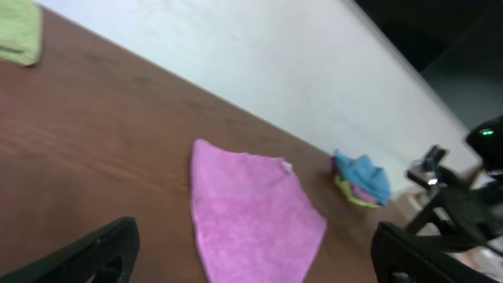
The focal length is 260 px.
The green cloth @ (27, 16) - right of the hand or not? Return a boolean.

False

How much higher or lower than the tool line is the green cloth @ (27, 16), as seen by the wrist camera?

Up by 7.4 cm.

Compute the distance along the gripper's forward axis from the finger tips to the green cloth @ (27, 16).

31.2 cm.

